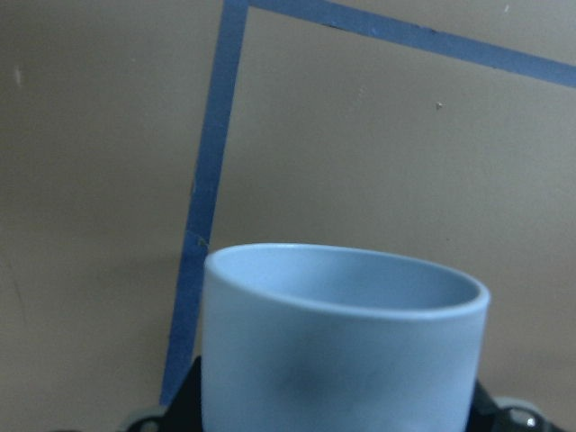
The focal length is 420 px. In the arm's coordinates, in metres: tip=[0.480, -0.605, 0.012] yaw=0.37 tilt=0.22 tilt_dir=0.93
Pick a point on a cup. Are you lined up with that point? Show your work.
Cup: pixel (327, 337)
Spot straight below the gripper: (312, 355)
Gap right in the image ≈ -0.013 m (measured in the arm's xy plane; from this camera angle, the point appears right of the landing spot)
Gap up in the image ≈ 0.028 m
Image right, in the arm's axes = (cos(yaw), sin(yaw)) = (cos(0.37), sin(0.37)) = (0.932, 0.362)
Image up, in the arm's axes = (-sin(yaw), cos(yaw)) = (-0.362, 0.932)
Move = gap right × image right + gap up × image up = -0.013 × (0.932, 0.362) + 0.028 × (-0.362, 0.932) = (-0.022, 0.021) m
New position = tip + move = (0.480, -0.605) + (-0.022, 0.021) = (0.458, -0.584) m
Length of the move = √((-0.022)² + 0.021²) = 0.030 m
Lined up (within 0.02 m)? 0.030 ≥ 0.02, so no
